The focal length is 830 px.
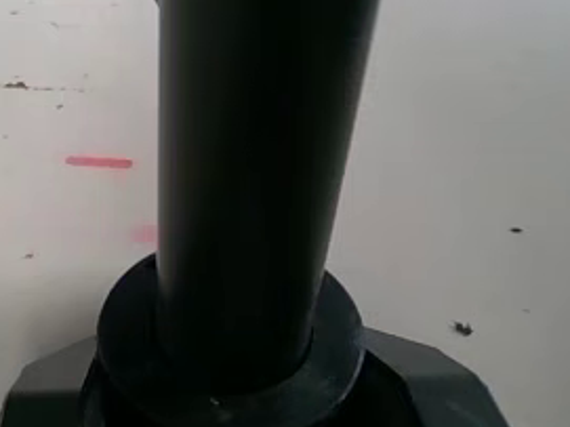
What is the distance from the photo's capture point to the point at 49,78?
0.501 ft

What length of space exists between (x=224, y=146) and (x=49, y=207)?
0.072m

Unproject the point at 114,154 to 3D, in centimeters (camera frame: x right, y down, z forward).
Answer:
(-2.9, -1.0, 14.0)

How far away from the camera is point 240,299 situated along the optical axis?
0.235 ft

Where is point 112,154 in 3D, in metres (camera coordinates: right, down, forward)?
(-0.029, -0.010, 0.140)

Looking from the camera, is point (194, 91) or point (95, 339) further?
point (95, 339)

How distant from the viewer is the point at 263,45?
0.060 metres

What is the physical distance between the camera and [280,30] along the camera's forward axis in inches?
2.33

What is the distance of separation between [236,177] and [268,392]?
2.4 centimetres

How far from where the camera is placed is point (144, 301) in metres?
0.086

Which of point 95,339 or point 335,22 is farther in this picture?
point 95,339

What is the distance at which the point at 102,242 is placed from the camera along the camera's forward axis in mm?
125

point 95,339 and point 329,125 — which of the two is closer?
point 329,125

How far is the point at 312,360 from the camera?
3.21 inches

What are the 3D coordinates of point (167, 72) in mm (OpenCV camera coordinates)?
(-9, -11, 65)

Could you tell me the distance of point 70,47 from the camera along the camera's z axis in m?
0.161

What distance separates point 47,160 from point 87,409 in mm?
71

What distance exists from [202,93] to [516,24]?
0.152m

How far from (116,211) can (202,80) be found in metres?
0.072

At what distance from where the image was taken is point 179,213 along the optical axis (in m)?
0.069
